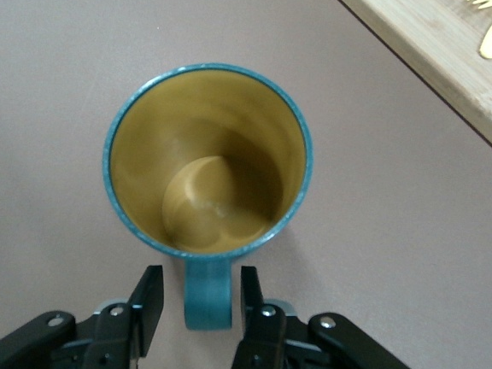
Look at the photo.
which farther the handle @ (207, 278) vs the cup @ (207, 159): cup
